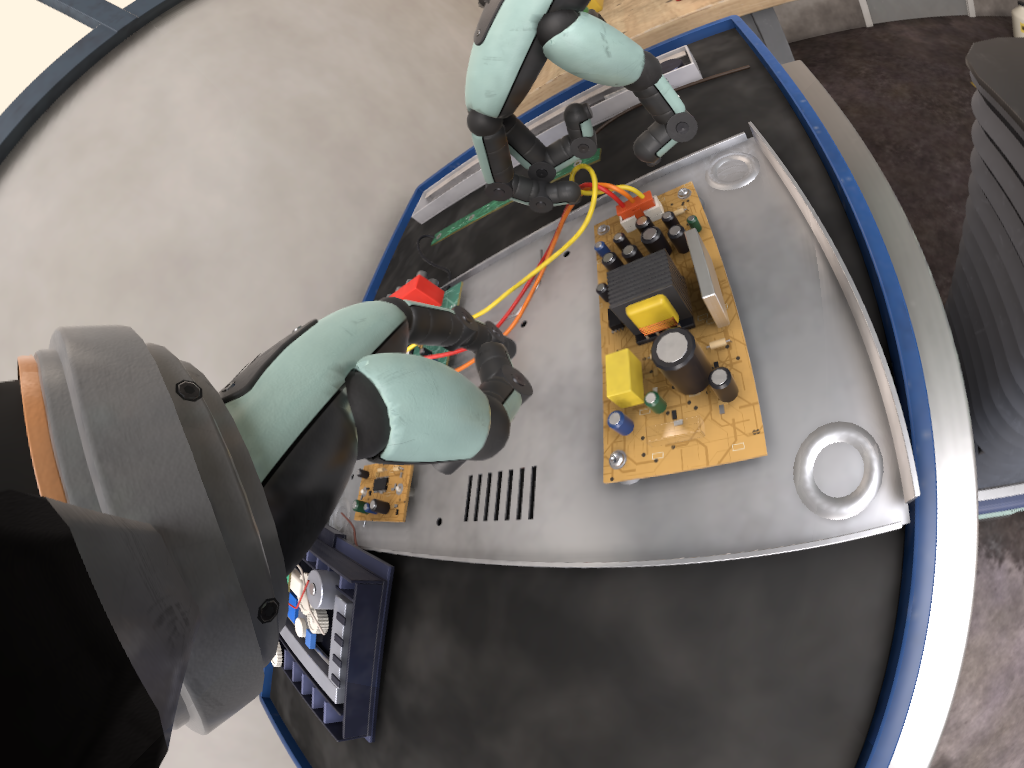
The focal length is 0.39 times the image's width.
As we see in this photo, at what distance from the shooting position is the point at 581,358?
0.614 ft

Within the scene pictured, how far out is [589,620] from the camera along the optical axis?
0.134 metres

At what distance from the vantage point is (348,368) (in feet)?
0.250

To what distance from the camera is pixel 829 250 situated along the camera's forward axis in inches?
4.30

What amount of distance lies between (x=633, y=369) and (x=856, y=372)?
0.273 feet

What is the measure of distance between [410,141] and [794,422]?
647 mm

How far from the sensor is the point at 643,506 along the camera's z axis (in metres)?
0.137

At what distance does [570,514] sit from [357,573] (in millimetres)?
129

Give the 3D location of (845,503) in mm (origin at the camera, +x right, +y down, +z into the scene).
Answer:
(101, 36, 87)

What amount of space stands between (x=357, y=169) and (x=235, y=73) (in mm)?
243

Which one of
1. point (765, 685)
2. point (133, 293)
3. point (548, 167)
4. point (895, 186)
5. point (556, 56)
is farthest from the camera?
point (895, 186)

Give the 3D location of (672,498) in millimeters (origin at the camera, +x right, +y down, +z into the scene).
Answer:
(57, 41, 131)

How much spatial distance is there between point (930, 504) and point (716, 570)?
0.244 ft

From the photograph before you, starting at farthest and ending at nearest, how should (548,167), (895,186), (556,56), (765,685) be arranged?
(895,186), (548,167), (556,56), (765,685)

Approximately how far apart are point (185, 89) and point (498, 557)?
60.9cm

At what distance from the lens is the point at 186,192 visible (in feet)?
0.996

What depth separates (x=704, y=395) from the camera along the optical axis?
0.128 meters

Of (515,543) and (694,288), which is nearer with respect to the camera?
(694,288)

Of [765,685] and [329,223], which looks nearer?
[765,685]

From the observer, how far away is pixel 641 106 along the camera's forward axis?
250 millimetres

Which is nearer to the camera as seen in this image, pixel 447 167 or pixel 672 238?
pixel 672 238

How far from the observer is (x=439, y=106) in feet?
1.961

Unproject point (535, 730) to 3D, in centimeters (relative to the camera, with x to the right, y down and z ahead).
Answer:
(1.0, 14.4, 12.2)
